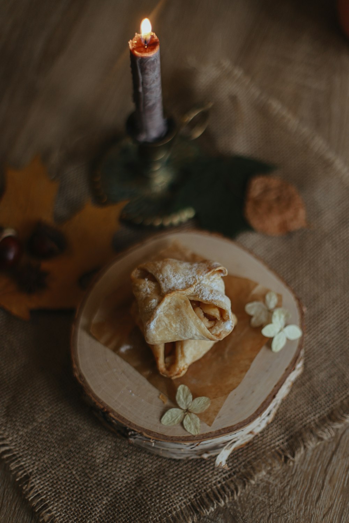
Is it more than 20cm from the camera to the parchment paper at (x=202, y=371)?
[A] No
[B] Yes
[B] Yes
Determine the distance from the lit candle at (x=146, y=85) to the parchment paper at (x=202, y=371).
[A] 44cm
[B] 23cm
[B] 23cm
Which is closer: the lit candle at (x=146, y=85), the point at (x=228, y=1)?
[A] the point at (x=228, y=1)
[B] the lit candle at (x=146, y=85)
[B] the lit candle at (x=146, y=85)
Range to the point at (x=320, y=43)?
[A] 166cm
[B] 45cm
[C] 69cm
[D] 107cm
[C] 69cm
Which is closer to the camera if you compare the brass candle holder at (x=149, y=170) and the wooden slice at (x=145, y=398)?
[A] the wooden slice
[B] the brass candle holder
[A] the wooden slice
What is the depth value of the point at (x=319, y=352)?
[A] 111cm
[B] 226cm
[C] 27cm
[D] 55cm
[D] 55cm
